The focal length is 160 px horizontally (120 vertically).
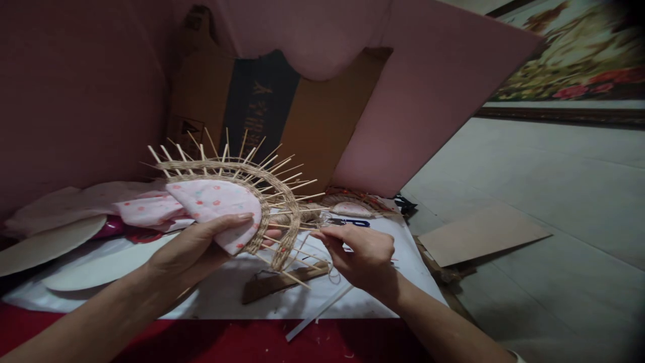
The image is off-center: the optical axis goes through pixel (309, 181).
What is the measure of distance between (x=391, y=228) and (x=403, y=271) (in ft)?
0.484

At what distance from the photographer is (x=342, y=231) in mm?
178

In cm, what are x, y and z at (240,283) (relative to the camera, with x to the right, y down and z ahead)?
(-10.6, 20.7, 24.2)

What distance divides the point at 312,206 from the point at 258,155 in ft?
0.724

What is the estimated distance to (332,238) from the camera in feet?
0.635

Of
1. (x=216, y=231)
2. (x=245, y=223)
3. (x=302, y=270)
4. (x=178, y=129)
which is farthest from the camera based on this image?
(x=178, y=129)

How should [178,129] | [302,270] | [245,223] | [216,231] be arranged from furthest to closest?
[178,129], [302,270], [245,223], [216,231]

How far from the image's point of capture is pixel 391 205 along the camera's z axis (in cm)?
57.6

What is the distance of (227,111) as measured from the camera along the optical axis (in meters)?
0.362

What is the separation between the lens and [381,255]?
0.161 meters

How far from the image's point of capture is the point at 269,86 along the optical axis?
1.143 feet

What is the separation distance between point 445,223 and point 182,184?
1659 mm

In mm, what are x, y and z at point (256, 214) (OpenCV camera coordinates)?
(-72, 58, 215)

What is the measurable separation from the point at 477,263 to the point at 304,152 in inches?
57.42

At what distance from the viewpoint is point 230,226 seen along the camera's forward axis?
18.5cm

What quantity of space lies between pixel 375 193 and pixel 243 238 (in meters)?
0.544

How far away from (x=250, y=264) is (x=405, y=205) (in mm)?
1629

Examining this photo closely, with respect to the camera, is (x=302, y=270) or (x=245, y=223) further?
(x=302, y=270)

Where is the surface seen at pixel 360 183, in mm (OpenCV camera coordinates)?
(193, 4, 597)

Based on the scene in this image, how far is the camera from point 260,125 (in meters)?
0.377

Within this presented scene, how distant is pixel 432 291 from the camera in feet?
0.991

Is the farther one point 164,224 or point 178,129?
point 178,129
